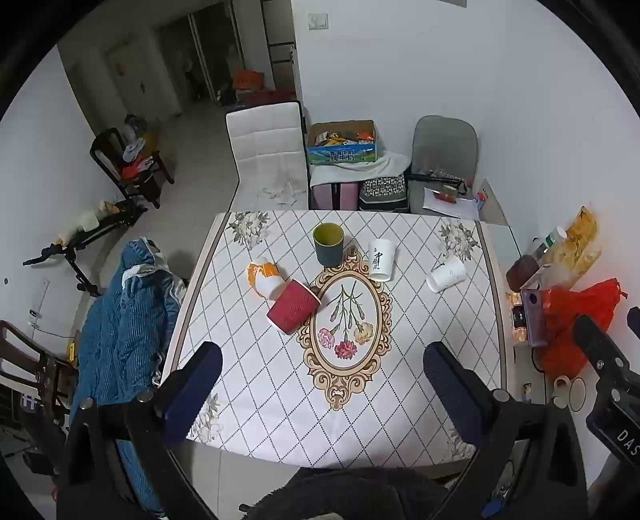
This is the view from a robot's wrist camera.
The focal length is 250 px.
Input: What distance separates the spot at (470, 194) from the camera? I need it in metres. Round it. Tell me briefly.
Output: 1.15 metres.
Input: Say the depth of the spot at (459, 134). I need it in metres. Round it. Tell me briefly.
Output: Maybe 1.04 metres.
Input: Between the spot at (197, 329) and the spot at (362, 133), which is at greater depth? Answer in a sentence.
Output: The spot at (362, 133) is further.
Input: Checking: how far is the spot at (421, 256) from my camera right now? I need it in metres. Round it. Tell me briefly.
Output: 0.65 metres or so.
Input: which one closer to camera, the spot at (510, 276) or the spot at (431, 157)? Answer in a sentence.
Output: The nearer one is the spot at (510, 276).
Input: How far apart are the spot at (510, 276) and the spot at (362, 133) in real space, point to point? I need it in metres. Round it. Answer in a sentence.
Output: I'd say 1.03 metres.
